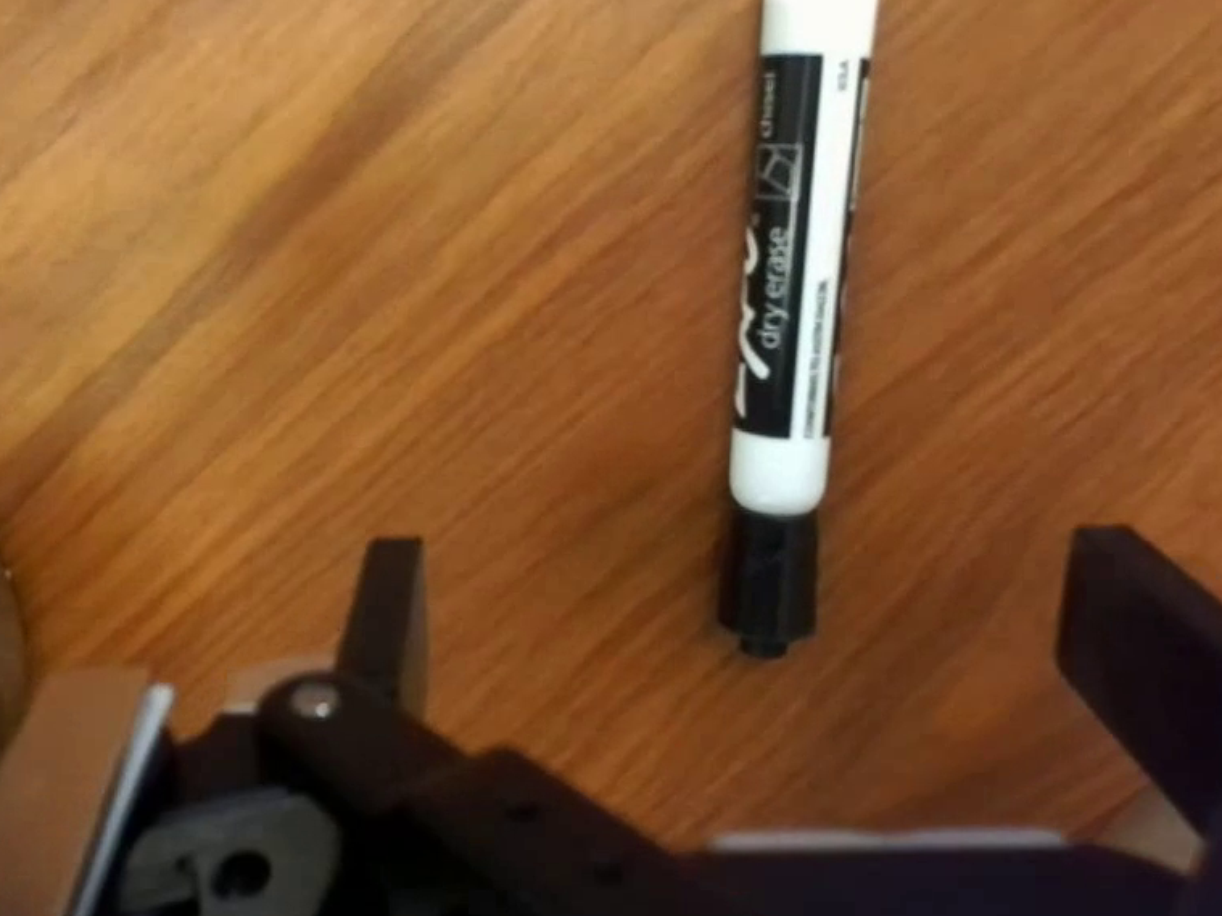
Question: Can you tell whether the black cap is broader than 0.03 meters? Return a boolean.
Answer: False

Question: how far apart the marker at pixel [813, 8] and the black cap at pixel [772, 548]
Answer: 0.093 meters

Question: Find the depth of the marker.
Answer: 0.194 meters

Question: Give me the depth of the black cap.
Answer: 0.216 meters

